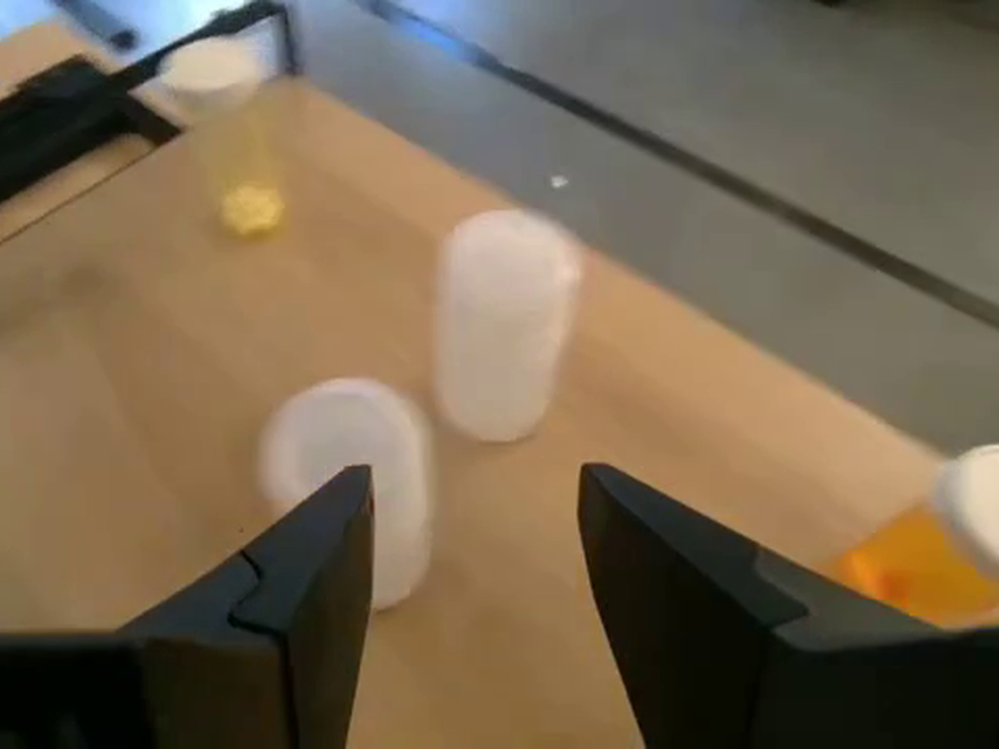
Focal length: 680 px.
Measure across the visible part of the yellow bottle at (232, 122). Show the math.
True size ≈ 6.3 cm
Endpoints: (200, 43), (275, 225)
Size in the image = √((275 - 200)² + (225 - 43)²) = 197 px
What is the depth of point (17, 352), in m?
0.210
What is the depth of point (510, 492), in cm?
18.6
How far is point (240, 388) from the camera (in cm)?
20.3
